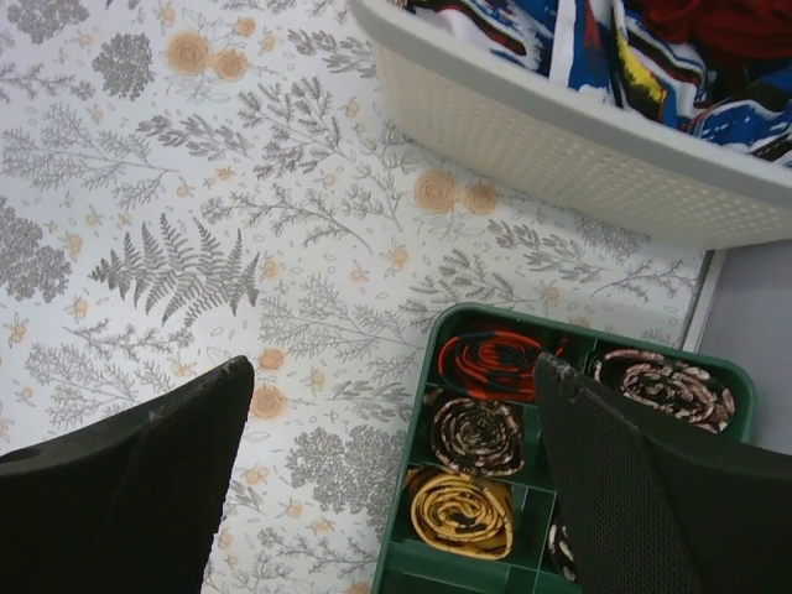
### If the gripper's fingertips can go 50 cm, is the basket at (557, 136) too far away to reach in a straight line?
No

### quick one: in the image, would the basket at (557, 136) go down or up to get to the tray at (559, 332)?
Down

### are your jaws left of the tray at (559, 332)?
Yes

